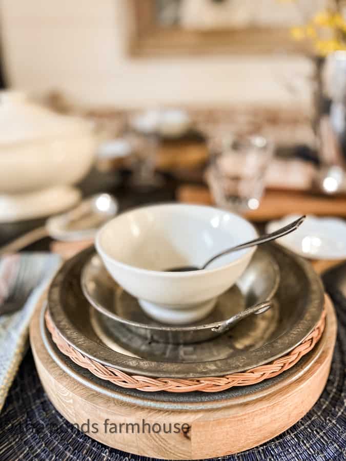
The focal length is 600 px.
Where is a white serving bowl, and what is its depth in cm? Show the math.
Location: (170, 249)
Edge pixels: (101, 257), (250, 257)
Span in pixels = 250 - 101 = 149 px
Physical span: about 14.5 cm
Distance from the camera = focal length * physical span / span in pixels = 600 * 14.5 / 149 = 58.4 cm
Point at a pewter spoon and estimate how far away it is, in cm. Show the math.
Location: (246, 245)
Edge pixels: (166, 271), (305, 216)
Span in pixels = sqrt((305 - 166)^2 + (271 - 216)^2) = 149 px
Physical span: about 13.2 cm
Distance from the camera = focal length * physical span / span in pixels = 600 * 13.2 / 149 = 53.2 cm
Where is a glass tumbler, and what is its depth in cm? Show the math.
Location: (238, 170)
Edge pixels: (232, 210), (243, 136)
Span in pixels = sqrt((243 - 232)^2 + (210 - 136)^2) = 75 px
Physical span: about 10.6 cm
Distance from the camera = focal length * physical span / span in pixels = 600 * 10.6 / 75 = 84.8 cm
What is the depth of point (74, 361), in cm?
49.8
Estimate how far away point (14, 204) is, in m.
0.864
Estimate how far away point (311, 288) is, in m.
0.559
